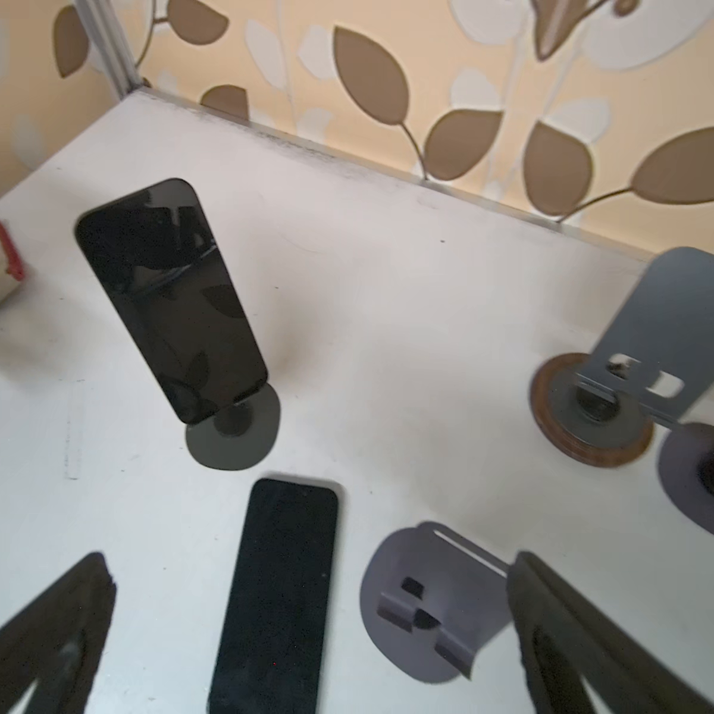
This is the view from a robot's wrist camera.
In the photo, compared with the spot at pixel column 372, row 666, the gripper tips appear higher.
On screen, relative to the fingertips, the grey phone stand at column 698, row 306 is higher.
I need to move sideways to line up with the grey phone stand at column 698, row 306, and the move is 24.0 cm right.
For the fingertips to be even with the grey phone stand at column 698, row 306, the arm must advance 17.0 cm.
